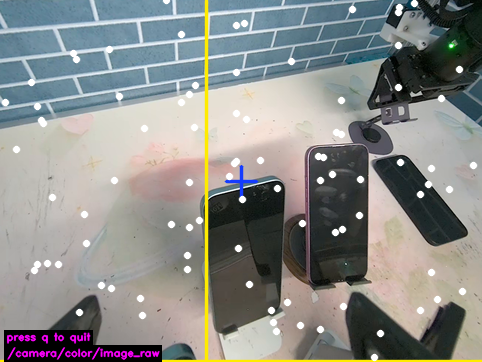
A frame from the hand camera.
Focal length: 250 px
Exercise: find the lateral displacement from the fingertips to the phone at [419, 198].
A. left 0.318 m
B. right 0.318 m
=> B
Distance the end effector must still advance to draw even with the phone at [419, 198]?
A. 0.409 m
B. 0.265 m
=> B
